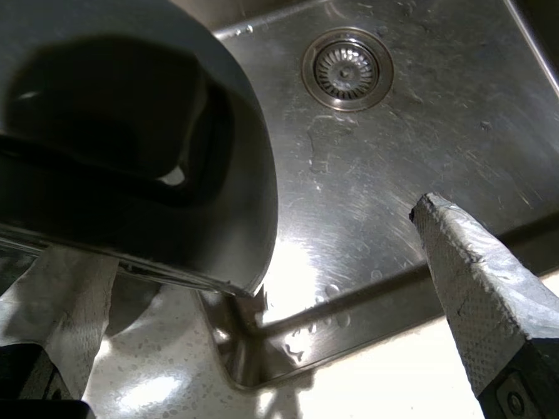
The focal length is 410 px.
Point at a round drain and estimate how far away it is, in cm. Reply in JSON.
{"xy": [346, 58], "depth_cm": 53.9}
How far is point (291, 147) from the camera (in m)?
0.523
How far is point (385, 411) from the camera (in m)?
0.240
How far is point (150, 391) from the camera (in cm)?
24.8
